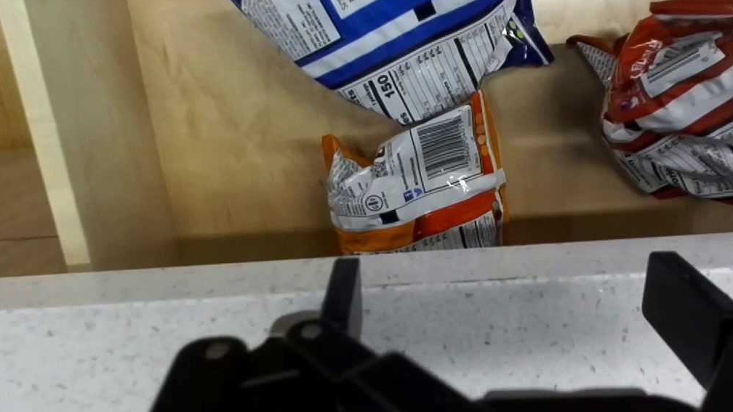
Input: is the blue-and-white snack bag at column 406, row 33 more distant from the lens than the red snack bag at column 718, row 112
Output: yes
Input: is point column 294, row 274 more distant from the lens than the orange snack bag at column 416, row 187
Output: no
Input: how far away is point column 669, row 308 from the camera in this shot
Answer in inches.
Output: The depth is 5.5in.
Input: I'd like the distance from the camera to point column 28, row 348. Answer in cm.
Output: The depth is 21.5cm.
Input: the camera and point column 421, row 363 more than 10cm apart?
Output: yes
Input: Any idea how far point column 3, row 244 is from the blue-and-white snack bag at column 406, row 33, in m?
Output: approx 0.350m
